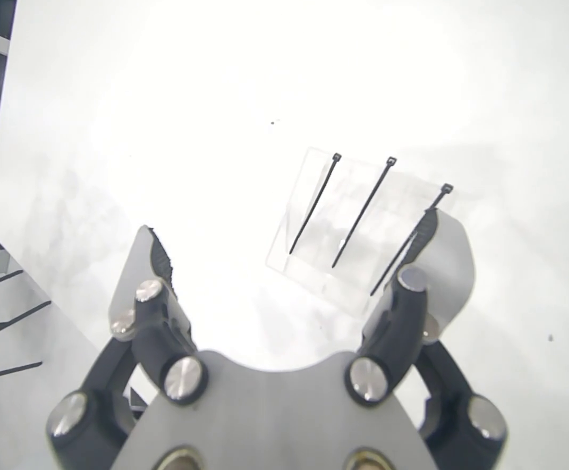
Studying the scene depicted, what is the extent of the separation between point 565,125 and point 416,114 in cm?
7.9

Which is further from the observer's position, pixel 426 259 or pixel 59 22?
pixel 59 22

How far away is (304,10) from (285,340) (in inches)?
11.19

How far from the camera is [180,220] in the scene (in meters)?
0.263

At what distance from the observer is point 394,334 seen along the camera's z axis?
67 millimetres

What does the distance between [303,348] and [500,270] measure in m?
0.157

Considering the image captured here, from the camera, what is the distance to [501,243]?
6.10 inches

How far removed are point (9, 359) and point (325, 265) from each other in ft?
10.565

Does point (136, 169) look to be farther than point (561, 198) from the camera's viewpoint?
Yes

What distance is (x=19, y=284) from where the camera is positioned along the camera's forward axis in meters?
1.886

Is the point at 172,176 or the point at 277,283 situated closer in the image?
the point at 277,283

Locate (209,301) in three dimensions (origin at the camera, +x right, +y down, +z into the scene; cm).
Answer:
(-7.7, 6.8, 25.7)

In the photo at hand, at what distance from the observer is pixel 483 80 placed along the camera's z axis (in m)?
0.144

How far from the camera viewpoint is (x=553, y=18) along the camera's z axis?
126 millimetres

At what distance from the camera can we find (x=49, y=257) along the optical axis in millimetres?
382

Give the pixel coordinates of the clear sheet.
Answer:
(353, 180)

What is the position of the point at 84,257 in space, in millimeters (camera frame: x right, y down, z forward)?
(-285, 30, 343)

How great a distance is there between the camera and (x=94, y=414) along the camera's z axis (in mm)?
66
